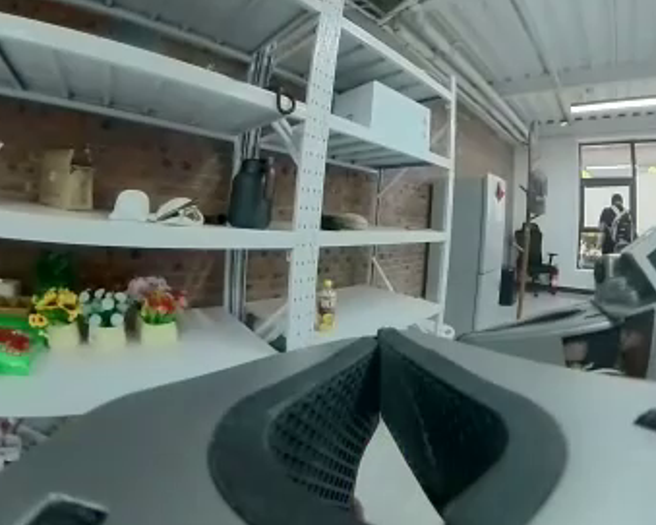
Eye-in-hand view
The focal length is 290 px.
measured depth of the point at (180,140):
1.242m
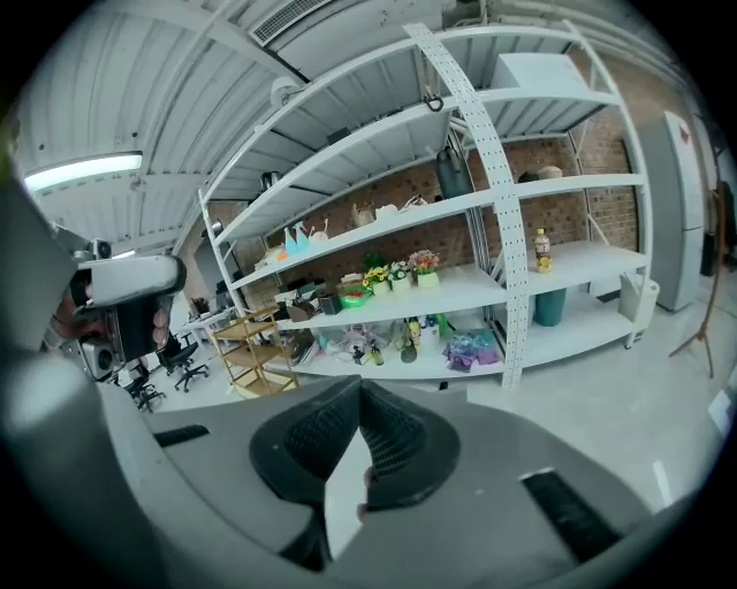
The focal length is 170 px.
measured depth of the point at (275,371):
1.544m
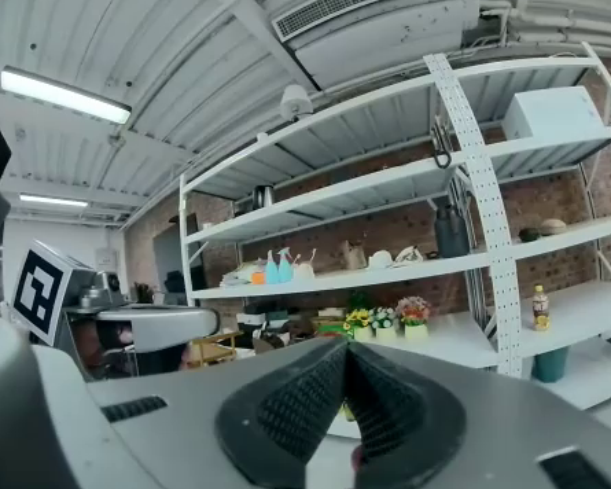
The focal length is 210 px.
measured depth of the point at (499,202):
0.570m
